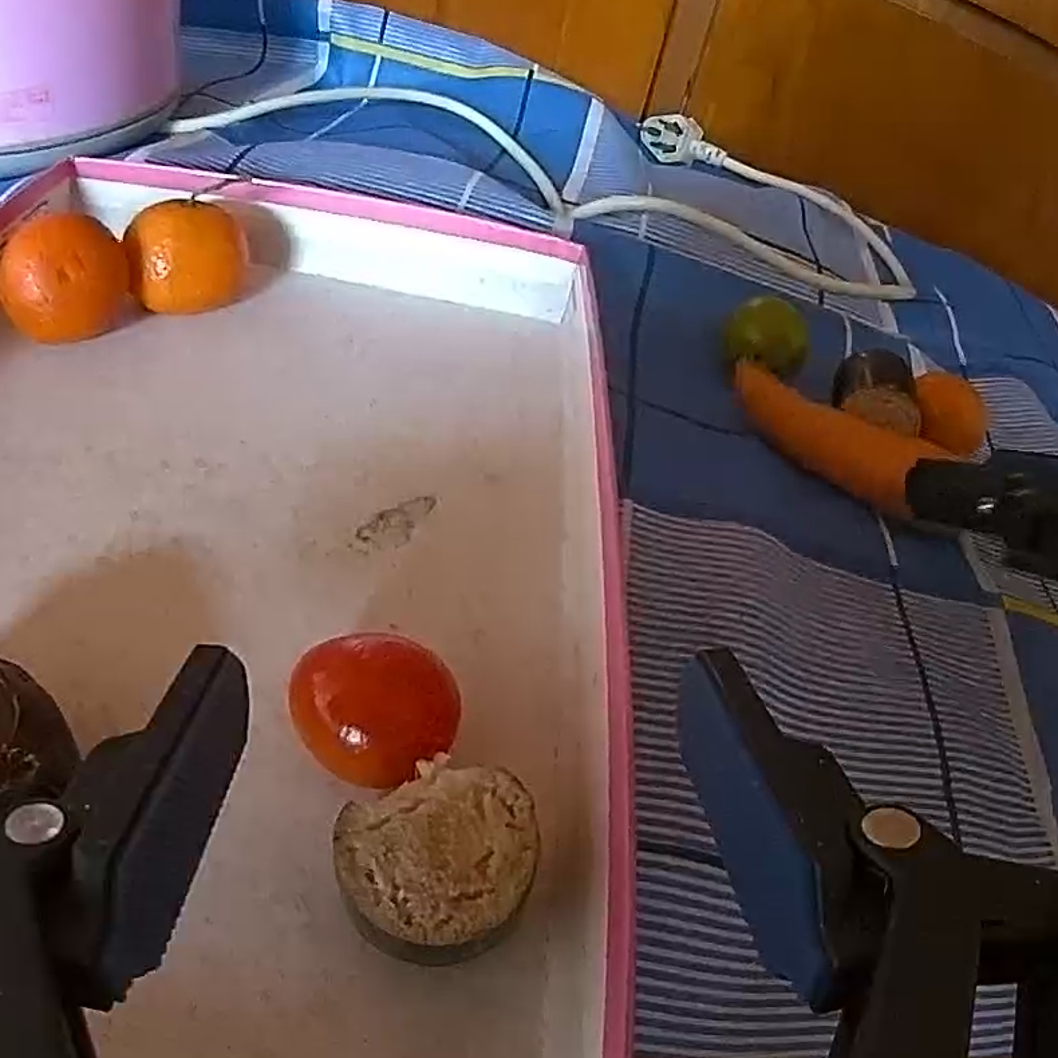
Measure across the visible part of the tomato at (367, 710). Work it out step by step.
Physical size ≈ 2.9 cm
Endpoints: (302, 743), (451, 669)
Apparent size = √((451 - 302)² + (743 - 669)²) = 166 px
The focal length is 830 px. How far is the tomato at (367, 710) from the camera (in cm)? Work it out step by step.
Depth = focal length × physical size / apparent size = 830 × 2.9 / 166 = 14.5 cm
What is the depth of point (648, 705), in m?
0.177
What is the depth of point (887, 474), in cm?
24.5
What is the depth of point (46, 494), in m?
0.181
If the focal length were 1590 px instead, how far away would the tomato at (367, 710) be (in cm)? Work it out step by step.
Depth = focal length × physical size / apparent size = 1590 × 2.9 / 166 = 27.8 cm
